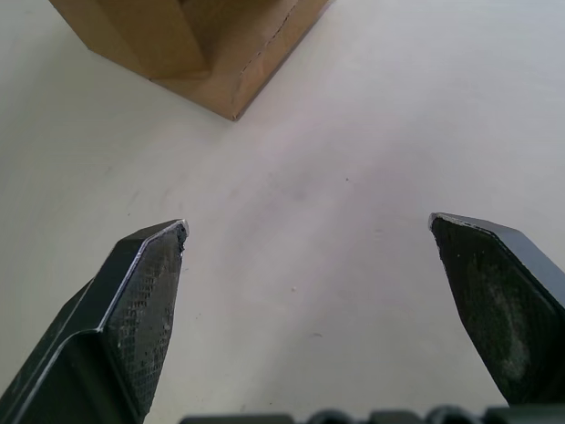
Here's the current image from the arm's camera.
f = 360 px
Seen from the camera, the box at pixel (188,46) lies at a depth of 18.3 cm.
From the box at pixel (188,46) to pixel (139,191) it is 7.9 cm.
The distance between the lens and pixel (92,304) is 6.1 cm.
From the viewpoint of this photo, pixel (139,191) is 17.7 cm away.
